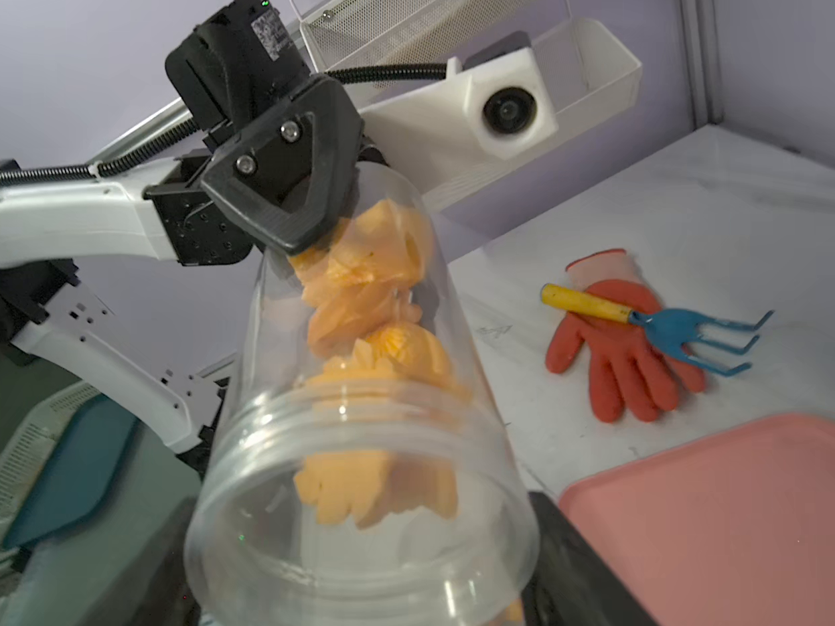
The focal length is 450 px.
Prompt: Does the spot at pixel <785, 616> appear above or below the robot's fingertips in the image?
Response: below

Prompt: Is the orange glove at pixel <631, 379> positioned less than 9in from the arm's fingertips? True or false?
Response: false

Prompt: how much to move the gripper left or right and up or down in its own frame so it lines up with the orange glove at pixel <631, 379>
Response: 10.2in to the right; 7.8in down

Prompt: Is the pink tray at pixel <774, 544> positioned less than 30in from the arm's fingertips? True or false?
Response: true

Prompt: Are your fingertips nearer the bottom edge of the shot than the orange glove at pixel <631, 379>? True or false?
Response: true

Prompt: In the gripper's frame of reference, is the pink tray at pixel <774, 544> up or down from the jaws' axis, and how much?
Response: 8.5in down

